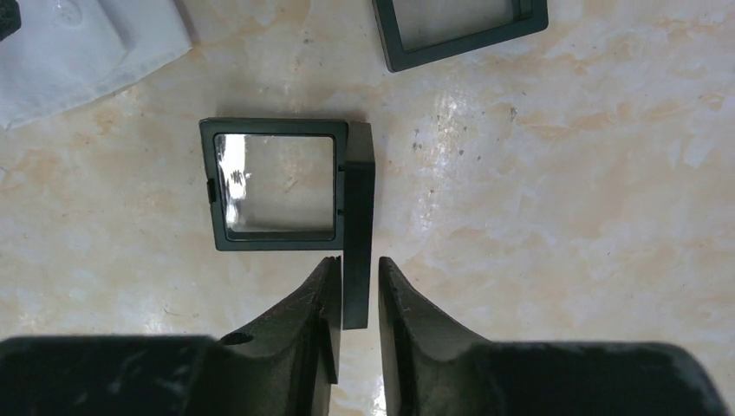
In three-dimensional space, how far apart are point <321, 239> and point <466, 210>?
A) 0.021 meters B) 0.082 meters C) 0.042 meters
B)
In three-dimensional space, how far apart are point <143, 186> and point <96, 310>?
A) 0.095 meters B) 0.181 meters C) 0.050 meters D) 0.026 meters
A)
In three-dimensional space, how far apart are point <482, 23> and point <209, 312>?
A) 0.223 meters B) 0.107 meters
A)
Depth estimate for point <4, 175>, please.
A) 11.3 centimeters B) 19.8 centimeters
B)
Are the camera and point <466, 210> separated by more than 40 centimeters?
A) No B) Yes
A)
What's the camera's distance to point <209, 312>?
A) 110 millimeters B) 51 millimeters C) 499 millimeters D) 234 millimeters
D)
